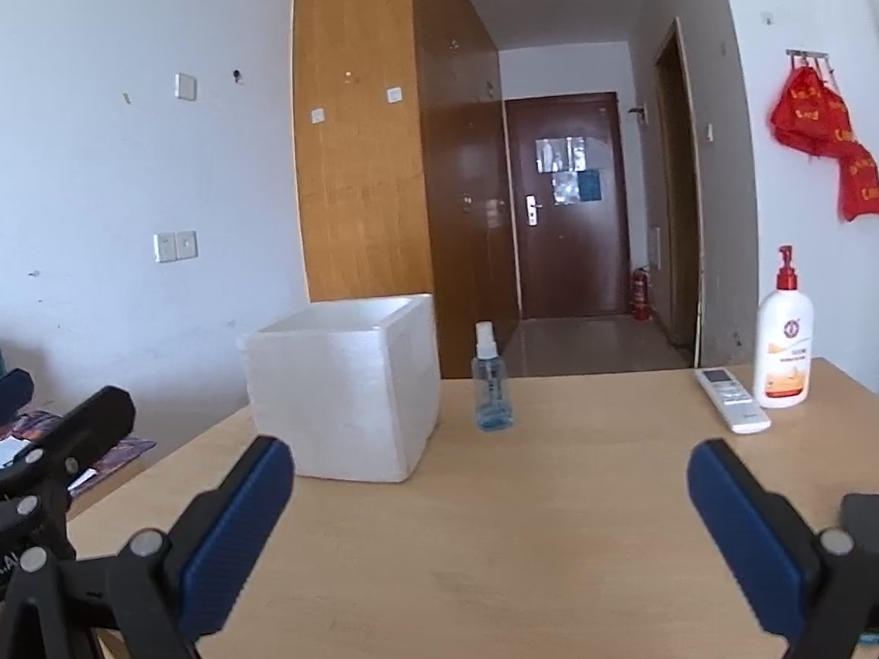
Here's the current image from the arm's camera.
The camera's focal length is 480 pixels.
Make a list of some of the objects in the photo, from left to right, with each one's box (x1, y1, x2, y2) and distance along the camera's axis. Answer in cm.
- white foam box: [240, 295, 440, 482]; 42.6 cm
- clear blue spray bottle: [472, 321, 513, 432]; 55.3 cm
- brown door: [506, 93, 629, 318]; 412.9 cm
- red fire extinguisher: [632, 267, 650, 321]; 397.9 cm
- brown door: [655, 29, 701, 355]; 277.1 cm
- white remote control: [695, 368, 771, 434]; 47.7 cm
- white pump bottle: [753, 245, 814, 409]; 48.2 cm
- red bag: [770, 64, 832, 156]; 130.9 cm

